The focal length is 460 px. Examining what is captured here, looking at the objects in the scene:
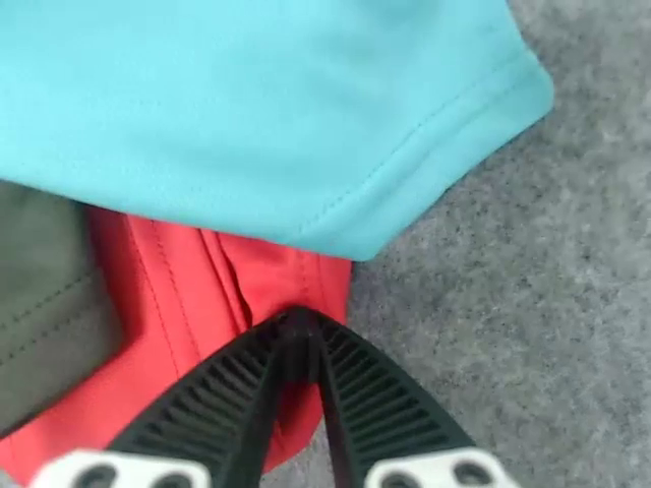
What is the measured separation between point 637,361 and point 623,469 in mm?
31

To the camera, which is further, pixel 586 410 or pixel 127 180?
pixel 586 410

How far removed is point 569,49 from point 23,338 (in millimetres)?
167

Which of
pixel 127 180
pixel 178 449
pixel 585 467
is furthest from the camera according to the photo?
pixel 585 467

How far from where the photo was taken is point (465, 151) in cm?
12.7

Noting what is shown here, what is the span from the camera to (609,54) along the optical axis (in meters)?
0.141

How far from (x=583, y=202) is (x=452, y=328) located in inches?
2.14

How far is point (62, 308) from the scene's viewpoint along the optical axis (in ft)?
0.343

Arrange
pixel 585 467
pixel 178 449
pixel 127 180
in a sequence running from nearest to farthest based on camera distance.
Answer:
pixel 178 449 < pixel 127 180 < pixel 585 467

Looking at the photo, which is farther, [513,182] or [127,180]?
[513,182]

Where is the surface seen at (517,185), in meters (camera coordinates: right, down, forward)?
(0.055, -0.018, 0.139)

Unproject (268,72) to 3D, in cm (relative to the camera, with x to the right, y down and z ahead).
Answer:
(-1.7, -4.3, 11.5)

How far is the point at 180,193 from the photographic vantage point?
106mm

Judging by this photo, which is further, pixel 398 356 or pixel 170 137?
pixel 398 356

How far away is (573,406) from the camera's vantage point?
0.132 m

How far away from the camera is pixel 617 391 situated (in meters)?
0.132

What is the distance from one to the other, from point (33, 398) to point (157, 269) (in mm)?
39

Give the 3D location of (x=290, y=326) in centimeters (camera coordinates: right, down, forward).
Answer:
(-1.1, 2.1, 11.5)

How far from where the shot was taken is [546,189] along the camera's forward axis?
13.8cm

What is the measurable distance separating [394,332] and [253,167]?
6.4cm

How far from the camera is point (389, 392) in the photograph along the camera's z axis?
95 mm

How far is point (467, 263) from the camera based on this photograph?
137mm

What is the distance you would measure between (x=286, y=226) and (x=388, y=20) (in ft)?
0.206
